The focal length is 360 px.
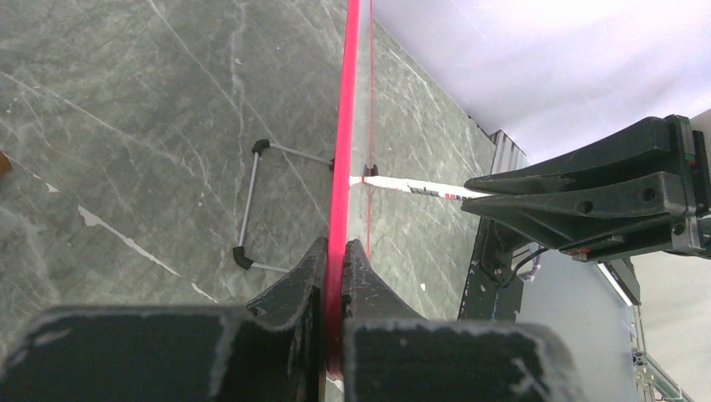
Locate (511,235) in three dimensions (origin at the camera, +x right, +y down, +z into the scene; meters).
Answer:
(0.268, 0.055, 0.614)

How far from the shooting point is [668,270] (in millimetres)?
920

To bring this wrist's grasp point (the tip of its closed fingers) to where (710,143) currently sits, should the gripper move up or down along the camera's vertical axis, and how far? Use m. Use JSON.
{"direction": "up", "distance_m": 0.050}

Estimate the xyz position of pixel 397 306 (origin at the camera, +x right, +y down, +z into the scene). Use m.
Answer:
(0.010, 0.023, 0.082)

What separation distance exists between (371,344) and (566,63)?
0.812 meters

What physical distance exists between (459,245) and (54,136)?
0.522 metres

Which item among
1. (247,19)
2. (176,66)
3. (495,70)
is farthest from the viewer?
(495,70)

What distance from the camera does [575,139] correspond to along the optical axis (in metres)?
0.776

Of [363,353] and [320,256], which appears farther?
[320,256]

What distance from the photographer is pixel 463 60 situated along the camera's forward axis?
74.9 centimetres

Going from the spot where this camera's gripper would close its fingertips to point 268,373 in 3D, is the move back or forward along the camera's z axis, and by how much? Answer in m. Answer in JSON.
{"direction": "back", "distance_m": 0.101}

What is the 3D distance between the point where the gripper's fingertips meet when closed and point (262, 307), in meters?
0.071

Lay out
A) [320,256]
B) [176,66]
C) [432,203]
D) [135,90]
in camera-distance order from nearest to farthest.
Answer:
[320,256] < [135,90] < [176,66] < [432,203]

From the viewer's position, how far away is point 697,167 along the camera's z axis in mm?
196

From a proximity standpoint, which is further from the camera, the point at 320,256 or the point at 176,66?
the point at 176,66

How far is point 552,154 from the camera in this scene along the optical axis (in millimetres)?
821

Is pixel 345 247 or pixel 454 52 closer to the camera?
pixel 345 247

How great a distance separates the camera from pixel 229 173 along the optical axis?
1.282 ft

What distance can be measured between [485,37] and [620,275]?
636mm

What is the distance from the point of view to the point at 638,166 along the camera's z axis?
213 millimetres

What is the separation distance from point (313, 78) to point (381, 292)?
0.485 m

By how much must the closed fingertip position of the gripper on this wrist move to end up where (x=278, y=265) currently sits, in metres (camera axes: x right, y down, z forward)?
(-0.074, 0.049, 0.235)

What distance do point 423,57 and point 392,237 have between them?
46.3 cm

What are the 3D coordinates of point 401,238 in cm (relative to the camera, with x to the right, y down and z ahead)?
(6.6, 4.9, 50.8)

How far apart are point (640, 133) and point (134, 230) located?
38.1 centimetres

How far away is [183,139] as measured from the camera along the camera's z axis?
0.375 metres

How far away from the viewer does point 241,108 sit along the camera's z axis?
0.432m
